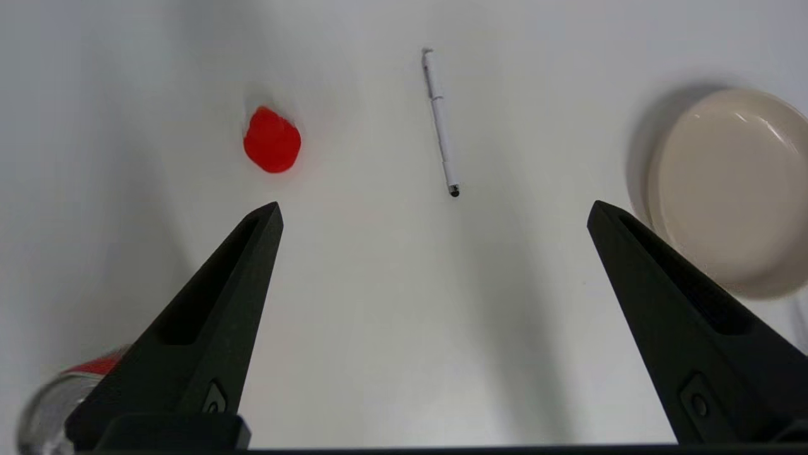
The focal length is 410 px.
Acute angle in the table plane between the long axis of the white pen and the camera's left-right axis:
79°
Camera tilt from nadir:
10°
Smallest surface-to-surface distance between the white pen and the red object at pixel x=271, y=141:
4.9 in
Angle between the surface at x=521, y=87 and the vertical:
90°
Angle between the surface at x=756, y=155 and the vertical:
87°
